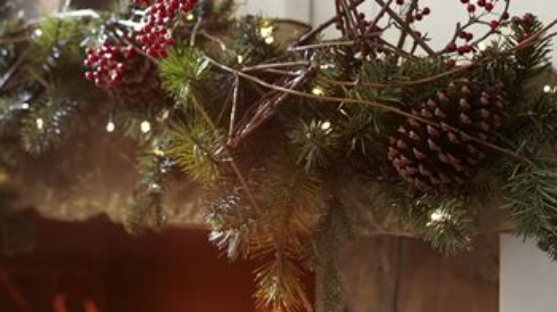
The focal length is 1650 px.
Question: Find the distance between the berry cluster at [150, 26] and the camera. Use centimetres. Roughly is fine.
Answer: Approximately 156 centimetres

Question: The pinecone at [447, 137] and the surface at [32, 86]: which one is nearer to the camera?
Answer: The pinecone at [447, 137]

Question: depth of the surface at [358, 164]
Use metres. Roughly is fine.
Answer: Approximately 1.59 metres

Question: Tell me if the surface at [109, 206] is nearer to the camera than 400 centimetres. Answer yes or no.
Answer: Yes

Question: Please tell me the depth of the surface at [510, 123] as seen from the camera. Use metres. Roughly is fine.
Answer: Approximately 1.54 metres

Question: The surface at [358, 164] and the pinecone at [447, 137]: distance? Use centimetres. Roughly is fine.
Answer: Approximately 12 centimetres

